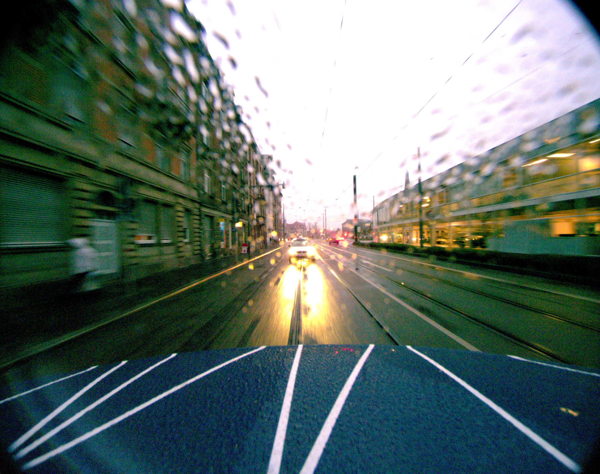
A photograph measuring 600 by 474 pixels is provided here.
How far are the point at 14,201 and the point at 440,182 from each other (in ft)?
82.7

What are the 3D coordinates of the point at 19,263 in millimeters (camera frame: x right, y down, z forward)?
(-6934, 594, 5182)

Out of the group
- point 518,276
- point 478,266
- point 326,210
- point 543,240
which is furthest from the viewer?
point 326,210

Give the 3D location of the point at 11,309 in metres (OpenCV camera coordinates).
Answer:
(-6.70, 1.62, 4.87)

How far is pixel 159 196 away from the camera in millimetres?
10217

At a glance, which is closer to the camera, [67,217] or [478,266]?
[67,217]

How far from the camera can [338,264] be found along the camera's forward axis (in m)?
12.4

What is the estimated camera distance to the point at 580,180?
975 centimetres

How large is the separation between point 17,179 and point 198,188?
874 centimetres

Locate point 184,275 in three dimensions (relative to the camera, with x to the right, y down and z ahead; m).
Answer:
(-5.51, 1.70, 9.96)

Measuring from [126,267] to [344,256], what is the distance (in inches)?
537

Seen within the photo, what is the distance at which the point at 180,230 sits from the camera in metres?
11.8

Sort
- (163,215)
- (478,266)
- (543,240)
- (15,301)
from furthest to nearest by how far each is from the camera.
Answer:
(543,240) → (163,215) → (478,266) → (15,301)

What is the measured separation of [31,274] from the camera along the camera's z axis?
5.41m

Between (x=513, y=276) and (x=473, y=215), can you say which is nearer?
(x=513, y=276)

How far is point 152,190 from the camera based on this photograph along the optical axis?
9.66 metres

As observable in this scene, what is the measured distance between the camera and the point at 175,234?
37.4ft

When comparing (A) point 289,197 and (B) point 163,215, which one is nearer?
(B) point 163,215

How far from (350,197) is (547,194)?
14.0 meters

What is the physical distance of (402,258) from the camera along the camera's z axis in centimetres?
1462

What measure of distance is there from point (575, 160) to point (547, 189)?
9.96 feet

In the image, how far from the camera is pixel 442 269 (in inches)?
391

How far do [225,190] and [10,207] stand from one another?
47.9ft
